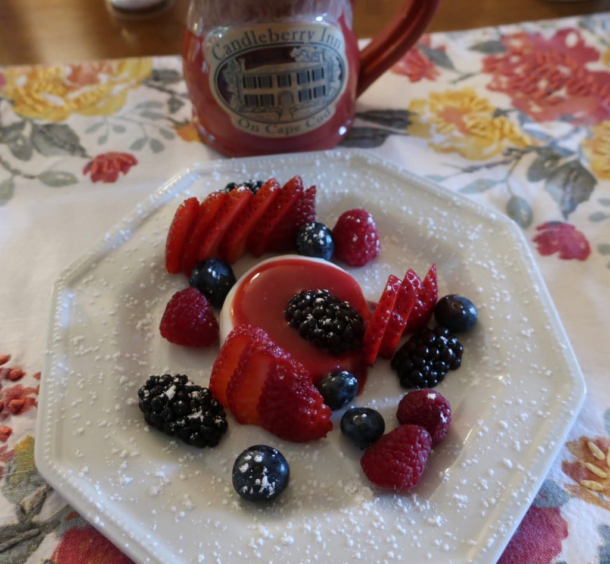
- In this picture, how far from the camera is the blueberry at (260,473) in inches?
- 10.6 inches
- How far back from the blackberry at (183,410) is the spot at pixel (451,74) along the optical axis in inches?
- 6.2 inches
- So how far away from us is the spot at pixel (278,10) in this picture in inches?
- 12.3 inches
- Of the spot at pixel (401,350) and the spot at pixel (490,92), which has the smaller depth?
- the spot at pixel (401,350)
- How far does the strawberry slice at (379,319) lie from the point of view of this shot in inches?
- 11.6 inches
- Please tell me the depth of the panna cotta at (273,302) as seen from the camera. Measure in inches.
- 12.4 inches
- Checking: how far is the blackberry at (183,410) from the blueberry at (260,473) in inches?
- 1.4 inches
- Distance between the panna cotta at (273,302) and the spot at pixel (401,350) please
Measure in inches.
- 2.0 inches
